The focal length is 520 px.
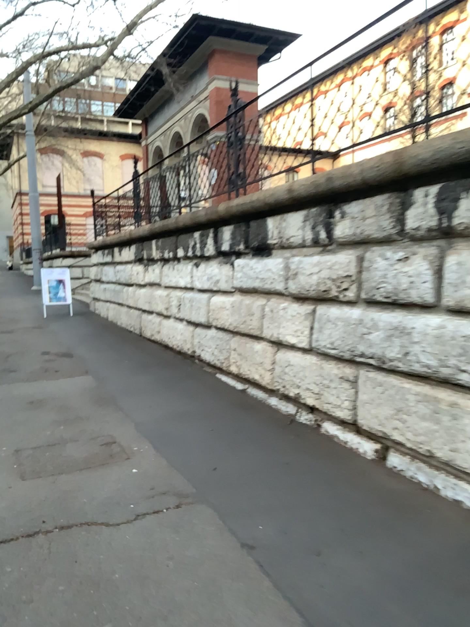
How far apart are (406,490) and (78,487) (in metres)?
1.99

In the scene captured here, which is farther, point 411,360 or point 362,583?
point 411,360

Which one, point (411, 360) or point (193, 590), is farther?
point (411, 360)

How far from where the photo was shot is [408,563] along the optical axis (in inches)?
95.5

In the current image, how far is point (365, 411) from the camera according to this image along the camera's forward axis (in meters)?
3.80

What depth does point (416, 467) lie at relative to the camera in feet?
11.0

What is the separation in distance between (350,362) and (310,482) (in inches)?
41.1

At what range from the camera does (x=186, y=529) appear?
2715 mm

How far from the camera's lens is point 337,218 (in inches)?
166

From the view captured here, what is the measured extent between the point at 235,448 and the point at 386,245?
184cm

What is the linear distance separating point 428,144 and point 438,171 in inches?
8.1

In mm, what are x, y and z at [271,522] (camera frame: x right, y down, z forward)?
(202, 1152, 2801)

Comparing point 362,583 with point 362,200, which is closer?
point 362,583

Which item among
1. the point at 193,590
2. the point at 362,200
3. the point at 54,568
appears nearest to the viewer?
the point at 193,590

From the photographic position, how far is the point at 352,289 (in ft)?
13.2

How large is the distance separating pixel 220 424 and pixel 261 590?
7.50 ft

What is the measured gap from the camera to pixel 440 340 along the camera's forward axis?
10.3ft

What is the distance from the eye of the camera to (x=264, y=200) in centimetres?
491

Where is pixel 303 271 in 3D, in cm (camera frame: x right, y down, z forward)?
(61, -31, 460)

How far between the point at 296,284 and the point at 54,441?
2397mm

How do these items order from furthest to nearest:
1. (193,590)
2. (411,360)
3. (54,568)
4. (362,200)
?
(362,200), (411,360), (54,568), (193,590)

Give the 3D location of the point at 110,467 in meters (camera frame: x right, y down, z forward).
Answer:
(-0.83, 1.07, 3.49)

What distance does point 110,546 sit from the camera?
2562mm
